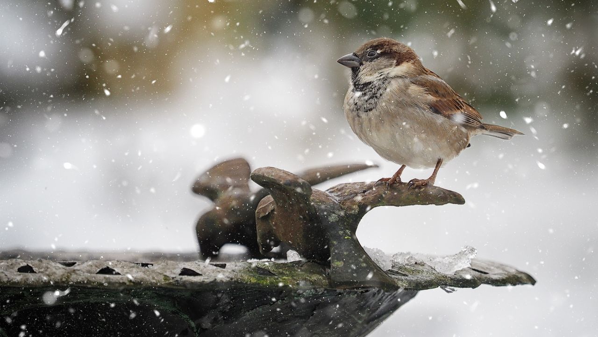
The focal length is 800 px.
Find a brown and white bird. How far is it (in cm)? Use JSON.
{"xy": [408, 110], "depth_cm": 48.9}
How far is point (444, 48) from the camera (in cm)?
61.3
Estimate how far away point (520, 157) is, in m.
0.679
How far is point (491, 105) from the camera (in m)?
0.606
